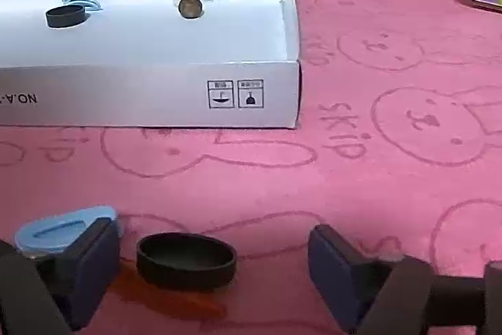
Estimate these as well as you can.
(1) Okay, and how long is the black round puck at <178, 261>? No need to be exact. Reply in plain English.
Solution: It's about 3 centimeters long.
